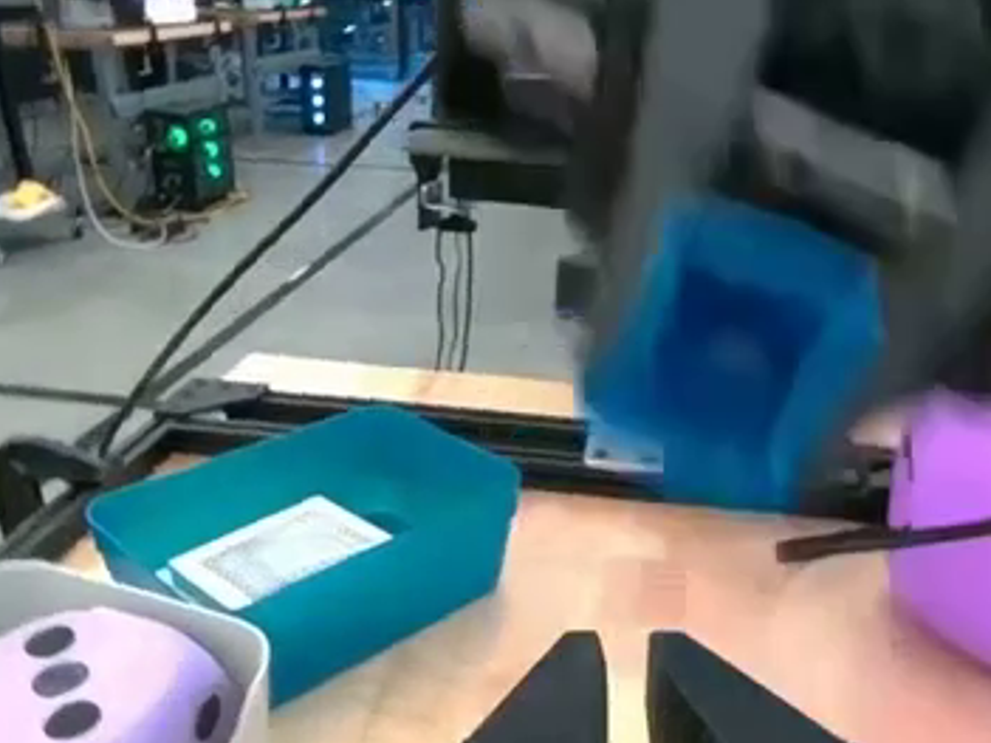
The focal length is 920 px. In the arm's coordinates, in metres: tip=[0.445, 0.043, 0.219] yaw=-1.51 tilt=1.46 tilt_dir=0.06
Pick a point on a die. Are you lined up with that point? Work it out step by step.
Die: pixel (71, 733)
Where the gripper would land if lowered vertically: below the image
Error right in the image ≈ -0.151 m
Error up in the image ≈ 0.134 m
Image right, in the arm's axes = (cos(yaw), sin(yaw)) = (cos(-1.51), sin(-1.51)) = (0.061, -0.998)
Image up, in the arm's axes = (-sin(yaw), cos(yaw)) = (0.998, 0.061)
Move = error right × image right + error up × image up = -0.151 × (0.061, -0.998) + 0.134 × (0.998, 0.061) = (0.125, 0.159) m
Target = tip + move = (0.445, 0.043) + (0.125, 0.159) = (0.570, 0.202) m
Distance to move = √(0.125² + 0.159²) = 0.202 m
Lined up (within 0.02 m)? 0.202 ≥ 0.02, so no
